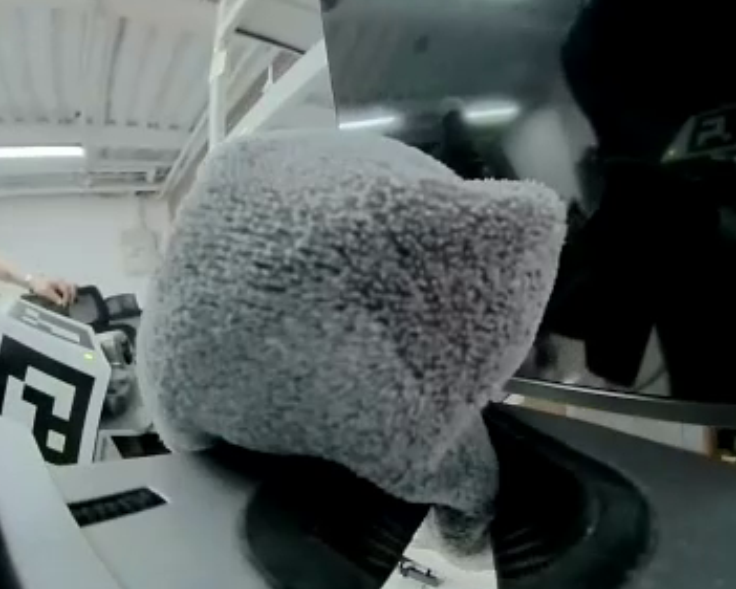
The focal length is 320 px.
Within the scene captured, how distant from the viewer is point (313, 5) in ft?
2.482

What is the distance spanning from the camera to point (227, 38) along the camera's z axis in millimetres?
809

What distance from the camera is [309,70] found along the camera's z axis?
460 millimetres

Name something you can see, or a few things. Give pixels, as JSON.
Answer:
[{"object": "glossy screen", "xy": [722, 84]}, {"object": "cloth", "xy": [347, 307]}]

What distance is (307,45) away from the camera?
3.153 feet

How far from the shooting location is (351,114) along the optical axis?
0.286 metres

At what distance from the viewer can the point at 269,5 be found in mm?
721
